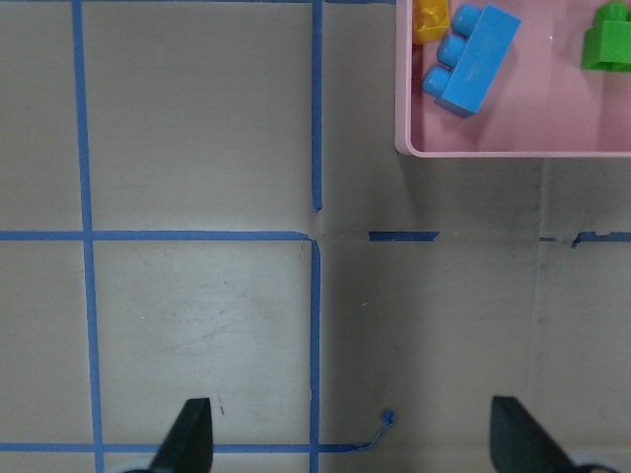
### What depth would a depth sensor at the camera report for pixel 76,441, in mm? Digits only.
505

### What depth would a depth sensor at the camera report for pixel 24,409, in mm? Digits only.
500

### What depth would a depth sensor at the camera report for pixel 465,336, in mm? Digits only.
500

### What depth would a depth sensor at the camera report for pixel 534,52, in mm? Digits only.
453

